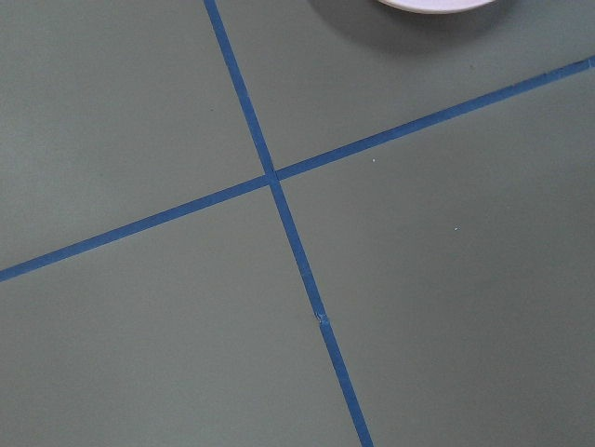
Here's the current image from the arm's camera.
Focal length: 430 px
3D dist the spot at (388, 256) to the spot at (553, 85): 9 in
distance camera to the spot at (553, 85): 15 in
the spot at (257, 279) camera range: 16 in
viewer distance to the spot at (11, 250): 16 in
Euclidean distance the spot at (504, 298) to the spot at (118, 425): 14 in
camera-to-spot at (504, 298) distance: 15 in
